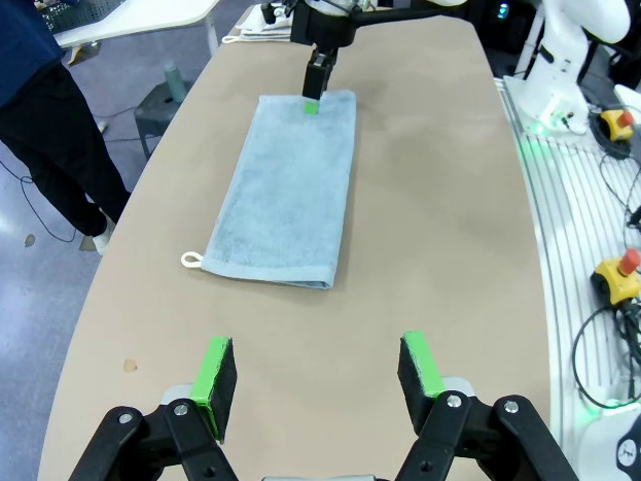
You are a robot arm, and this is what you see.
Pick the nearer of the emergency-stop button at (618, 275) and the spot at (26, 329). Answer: The emergency-stop button at (618, 275)
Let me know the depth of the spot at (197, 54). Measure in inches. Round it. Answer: Approximately 93 in
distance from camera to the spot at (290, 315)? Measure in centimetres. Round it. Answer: Approximately 42 cm
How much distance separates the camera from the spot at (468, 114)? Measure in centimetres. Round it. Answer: Approximately 60 cm
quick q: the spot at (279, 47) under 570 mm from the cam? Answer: No
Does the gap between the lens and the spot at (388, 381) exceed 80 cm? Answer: No
